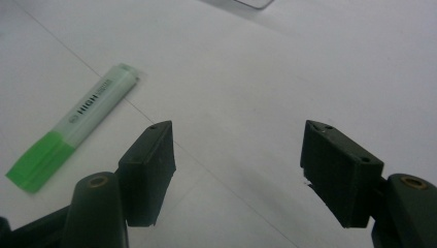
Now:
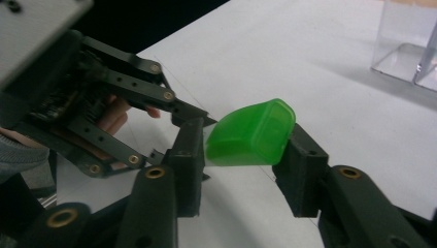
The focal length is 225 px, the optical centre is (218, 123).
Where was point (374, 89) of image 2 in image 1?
out of view
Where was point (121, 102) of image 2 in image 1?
moved
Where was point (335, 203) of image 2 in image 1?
on the gripper
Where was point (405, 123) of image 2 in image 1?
[190, 15]
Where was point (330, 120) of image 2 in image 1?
[141, 17]
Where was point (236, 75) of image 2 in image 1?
out of view
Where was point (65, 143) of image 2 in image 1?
moved
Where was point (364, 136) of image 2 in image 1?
[161, 26]
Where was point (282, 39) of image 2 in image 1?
out of view
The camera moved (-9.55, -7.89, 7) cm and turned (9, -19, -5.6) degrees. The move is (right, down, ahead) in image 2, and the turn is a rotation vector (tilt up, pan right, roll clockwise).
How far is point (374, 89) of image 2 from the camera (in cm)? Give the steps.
In image 1: out of view, so can't triangulate
Estimated depth ≈ 22.3 cm
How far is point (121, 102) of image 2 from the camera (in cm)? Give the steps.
In image 1: it moved, so can't triangulate
Estimated depth ≈ 18.5 cm
